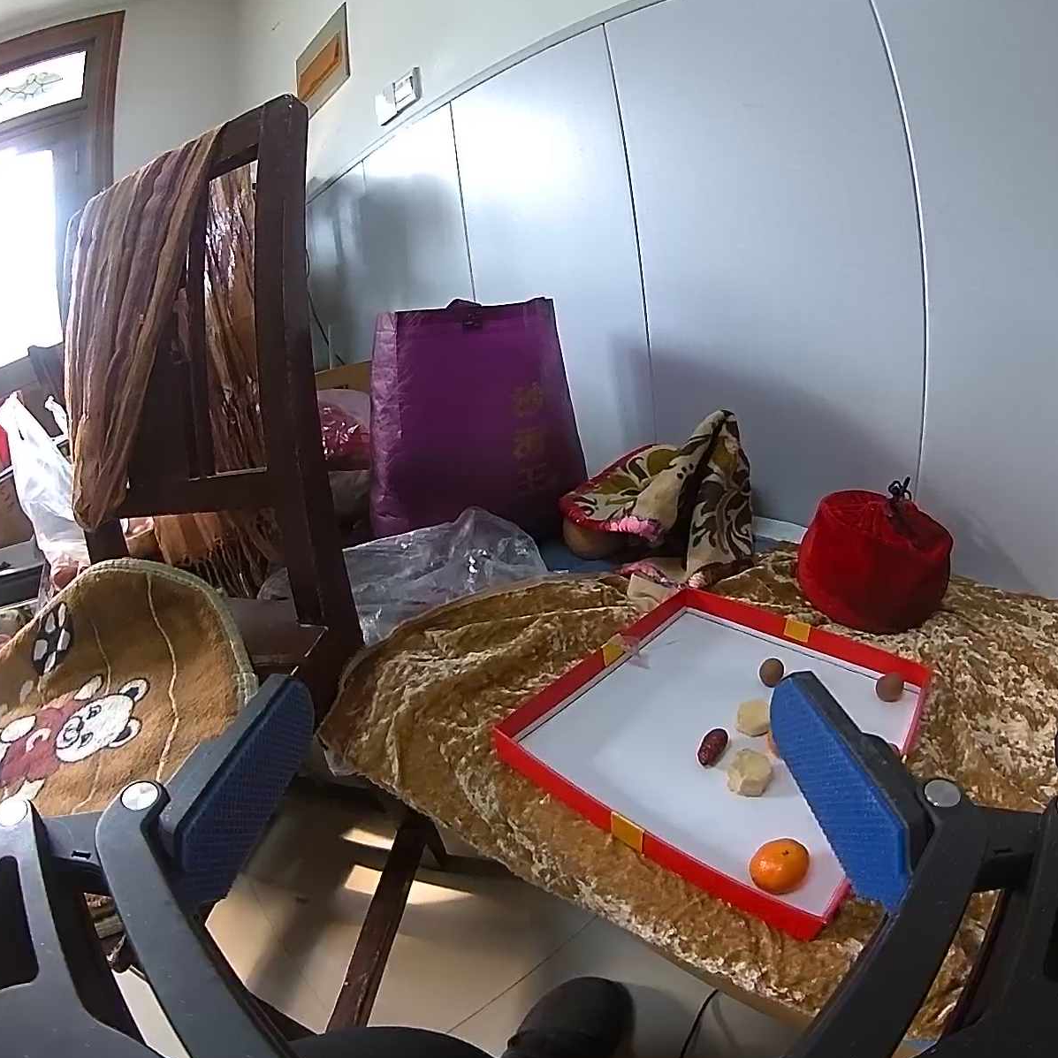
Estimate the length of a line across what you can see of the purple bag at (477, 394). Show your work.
True size ≈ 22.1 cm
Opposite edges: (477, 304), (478, 506)
Size in pixels = √((478 − 477)² + (506 − 304)²) = 202 px
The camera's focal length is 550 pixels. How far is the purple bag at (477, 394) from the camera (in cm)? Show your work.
Depth = focal length × true size / size in pixels = 550 × 22.1 / 202 = 60.2 cm
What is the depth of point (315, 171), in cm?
124.9
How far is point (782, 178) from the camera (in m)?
0.496
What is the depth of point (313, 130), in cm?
119.8
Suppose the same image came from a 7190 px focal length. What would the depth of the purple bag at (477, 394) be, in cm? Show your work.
Depth = focal length × true size / size in pixels = 7190 × 22.1 / 202 = 786.6 cm
